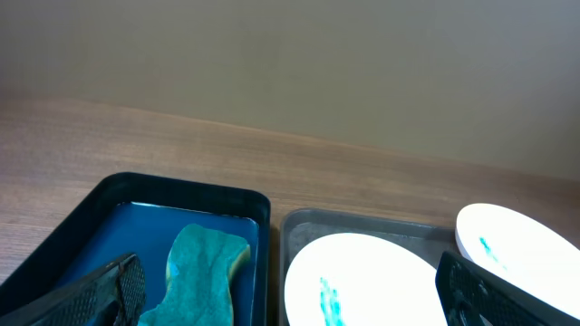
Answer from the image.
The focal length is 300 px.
<question>How far back from the lens is the green sponge near (x=208, y=254)?
Options: 0.267m | 0.145m</question>
<answer>0.267m</answer>
<question>Which way should I jog the tool to line it up with the green sponge near (x=208, y=254), left or right?
Options: right | left</question>
<answer>left</answer>
